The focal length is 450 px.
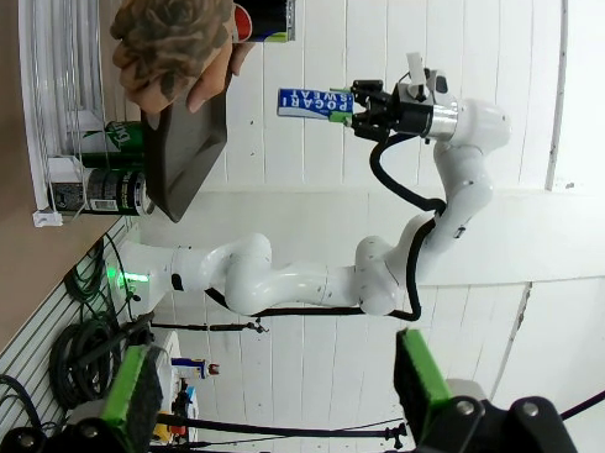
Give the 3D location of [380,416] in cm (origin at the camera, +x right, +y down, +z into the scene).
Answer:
(55.4, 133.3, 291.6)

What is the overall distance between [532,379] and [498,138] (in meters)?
2.729

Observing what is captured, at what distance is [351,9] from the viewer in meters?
1.923

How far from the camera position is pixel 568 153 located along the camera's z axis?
2.187m

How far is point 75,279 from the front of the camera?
84.2 cm

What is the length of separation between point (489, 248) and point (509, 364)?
96.6cm

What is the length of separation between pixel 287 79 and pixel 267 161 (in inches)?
16.30

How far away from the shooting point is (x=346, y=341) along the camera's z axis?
2645 millimetres

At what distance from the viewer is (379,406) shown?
9.430 feet

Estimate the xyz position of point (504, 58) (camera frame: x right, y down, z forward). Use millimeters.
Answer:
(1040, -847, 2018)

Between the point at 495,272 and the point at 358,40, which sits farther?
the point at 495,272

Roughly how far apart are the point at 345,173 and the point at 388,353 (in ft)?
3.955

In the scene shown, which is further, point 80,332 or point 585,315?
point 585,315

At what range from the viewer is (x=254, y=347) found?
2.668m

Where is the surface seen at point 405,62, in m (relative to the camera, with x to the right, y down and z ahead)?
(0.503, -0.789, 2.026)

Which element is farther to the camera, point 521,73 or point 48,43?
point 521,73

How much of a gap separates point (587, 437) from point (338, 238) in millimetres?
2903

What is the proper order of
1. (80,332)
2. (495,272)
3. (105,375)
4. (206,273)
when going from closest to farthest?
(80,332), (105,375), (206,273), (495,272)

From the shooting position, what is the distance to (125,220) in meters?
1.142

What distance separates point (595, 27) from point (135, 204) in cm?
254.2

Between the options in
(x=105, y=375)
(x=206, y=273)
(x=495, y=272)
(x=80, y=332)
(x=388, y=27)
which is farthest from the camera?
(x=495, y=272)

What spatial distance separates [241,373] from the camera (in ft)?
9.027

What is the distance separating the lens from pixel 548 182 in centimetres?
225.7
